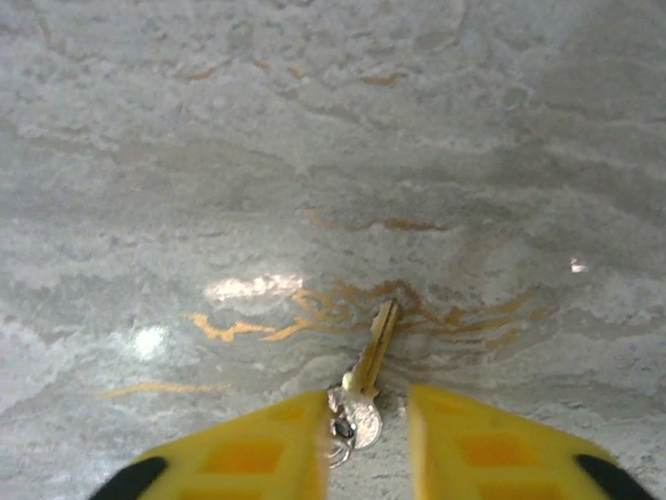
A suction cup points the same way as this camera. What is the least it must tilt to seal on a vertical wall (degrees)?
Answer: 66°
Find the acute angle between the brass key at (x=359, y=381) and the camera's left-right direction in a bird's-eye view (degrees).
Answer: 79°
